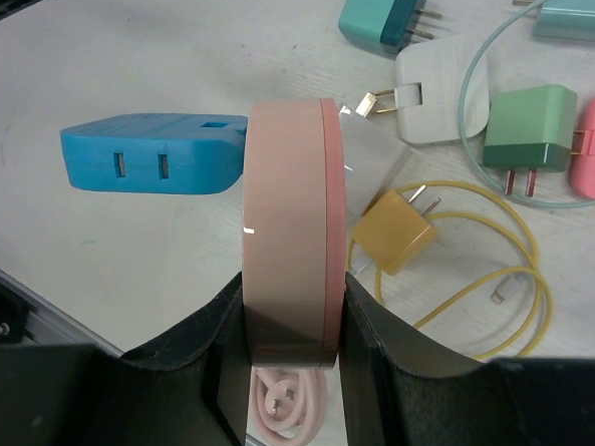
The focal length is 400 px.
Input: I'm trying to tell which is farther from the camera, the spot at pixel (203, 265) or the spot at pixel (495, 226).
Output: the spot at pixel (203, 265)
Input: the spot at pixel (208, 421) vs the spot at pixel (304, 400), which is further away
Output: the spot at pixel (304, 400)
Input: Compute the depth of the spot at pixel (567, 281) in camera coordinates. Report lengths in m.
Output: roughly 0.245 m
